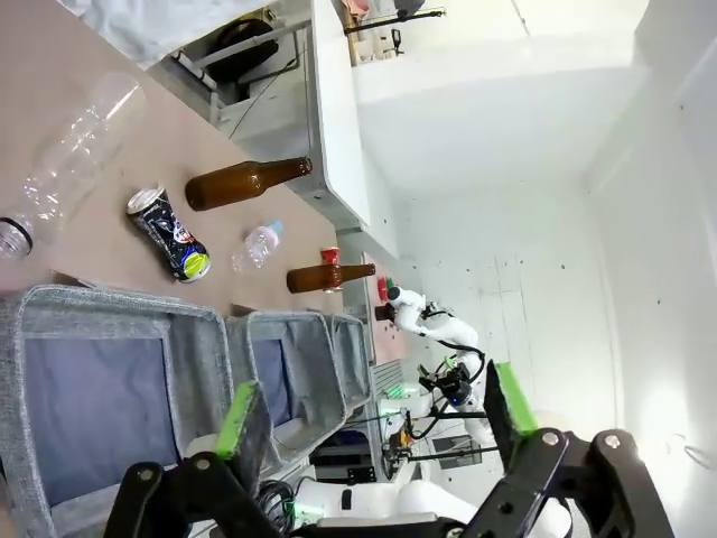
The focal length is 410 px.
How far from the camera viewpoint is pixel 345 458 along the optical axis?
2128 millimetres

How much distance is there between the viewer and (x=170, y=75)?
5.783 feet

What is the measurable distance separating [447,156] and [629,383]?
240.3 centimetres

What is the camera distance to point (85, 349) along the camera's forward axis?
0.339 metres

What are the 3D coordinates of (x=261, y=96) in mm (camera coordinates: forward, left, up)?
(2087, 543, 997)

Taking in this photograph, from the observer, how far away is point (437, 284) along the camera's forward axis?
365.5 centimetres

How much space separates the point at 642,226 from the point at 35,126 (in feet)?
9.966

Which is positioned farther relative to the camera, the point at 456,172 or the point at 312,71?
the point at 456,172

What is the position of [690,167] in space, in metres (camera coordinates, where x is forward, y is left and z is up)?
(1.568, -1.743, 0.564)

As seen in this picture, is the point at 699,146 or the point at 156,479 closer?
the point at 156,479

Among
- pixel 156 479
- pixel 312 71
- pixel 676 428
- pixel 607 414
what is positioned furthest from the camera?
pixel 607 414

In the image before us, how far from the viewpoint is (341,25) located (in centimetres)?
193.6

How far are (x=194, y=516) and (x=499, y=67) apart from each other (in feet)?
7.207

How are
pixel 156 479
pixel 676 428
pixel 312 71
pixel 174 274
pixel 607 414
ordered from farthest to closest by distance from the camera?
pixel 607 414
pixel 676 428
pixel 312 71
pixel 174 274
pixel 156 479

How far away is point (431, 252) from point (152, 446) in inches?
135.88

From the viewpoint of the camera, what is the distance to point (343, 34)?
1.949 meters

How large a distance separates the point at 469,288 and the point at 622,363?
5.102ft

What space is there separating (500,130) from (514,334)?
1.807m

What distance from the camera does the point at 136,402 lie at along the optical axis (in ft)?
1.295

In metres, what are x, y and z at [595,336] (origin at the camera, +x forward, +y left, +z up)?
(3.110, -2.067, -0.538)

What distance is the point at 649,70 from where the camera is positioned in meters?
1.612

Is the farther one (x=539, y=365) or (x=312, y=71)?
(x=539, y=365)

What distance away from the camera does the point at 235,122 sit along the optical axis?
6.834 ft
